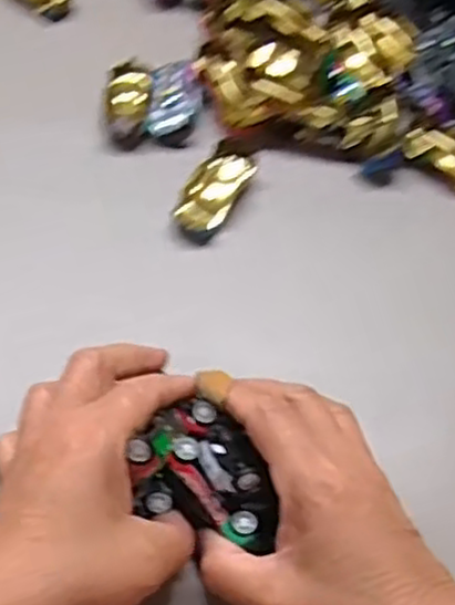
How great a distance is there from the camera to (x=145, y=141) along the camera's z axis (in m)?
0.497

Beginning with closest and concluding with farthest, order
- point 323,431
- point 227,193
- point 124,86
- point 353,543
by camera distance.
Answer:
1. point 353,543
2. point 323,431
3. point 227,193
4. point 124,86

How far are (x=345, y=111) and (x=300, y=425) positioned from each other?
26.2 cm

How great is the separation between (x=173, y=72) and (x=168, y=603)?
0.332 m

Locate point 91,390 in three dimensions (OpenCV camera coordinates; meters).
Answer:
(-0.057, 0.037, 0.322)

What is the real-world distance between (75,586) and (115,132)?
1.015ft

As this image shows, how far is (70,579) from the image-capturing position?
26.0 centimetres

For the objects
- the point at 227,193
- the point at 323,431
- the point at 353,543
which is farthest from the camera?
the point at 227,193

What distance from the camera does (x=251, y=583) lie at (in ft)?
0.965

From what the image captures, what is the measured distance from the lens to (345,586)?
0.276 meters

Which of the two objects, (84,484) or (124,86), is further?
(124,86)

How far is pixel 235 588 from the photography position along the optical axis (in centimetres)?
29.7

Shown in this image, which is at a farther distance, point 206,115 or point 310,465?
point 206,115

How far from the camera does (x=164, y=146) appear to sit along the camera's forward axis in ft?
1.641

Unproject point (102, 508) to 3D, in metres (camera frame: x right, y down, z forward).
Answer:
(-0.046, 0.075, 0.280)

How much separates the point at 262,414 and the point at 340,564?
0.067 meters

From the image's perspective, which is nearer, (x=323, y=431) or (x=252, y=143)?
(x=323, y=431)

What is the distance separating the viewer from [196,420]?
1.115 feet

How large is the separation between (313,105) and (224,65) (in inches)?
2.80

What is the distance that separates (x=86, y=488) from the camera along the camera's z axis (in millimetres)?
278

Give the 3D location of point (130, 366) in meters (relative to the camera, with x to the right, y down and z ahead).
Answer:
(-0.044, 0.029, 0.350)

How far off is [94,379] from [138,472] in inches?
1.84

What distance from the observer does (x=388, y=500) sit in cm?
29.9
